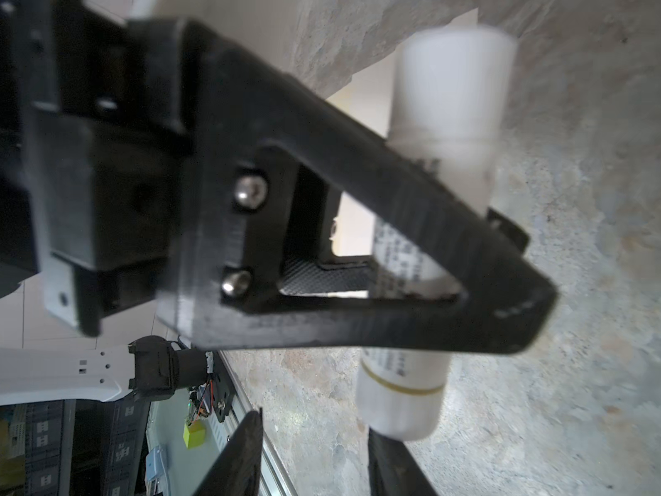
Is the surface at x=556, y=19 nearer to the camera than the surface at x=584, y=421, or the other way round?
the surface at x=584, y=421
Can you tell how far the white tube at x=441, y=128 is from the camera in metres?
0.060 metres
Find the depth of the surface at x=519, y=170. Answer in metres.
0.190 metres
Distance between the surface at x=584, y=421 and the white tube at x=441, y=128 please
Answer in metres.
0.181 metres
